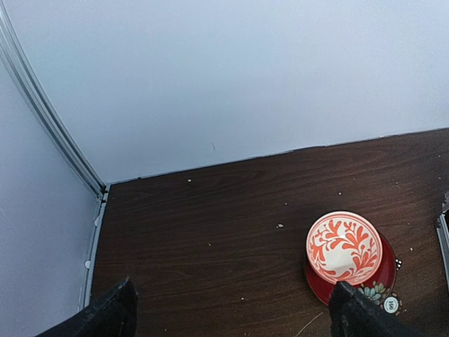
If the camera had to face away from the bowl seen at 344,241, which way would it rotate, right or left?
left
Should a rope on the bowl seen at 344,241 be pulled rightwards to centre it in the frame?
no
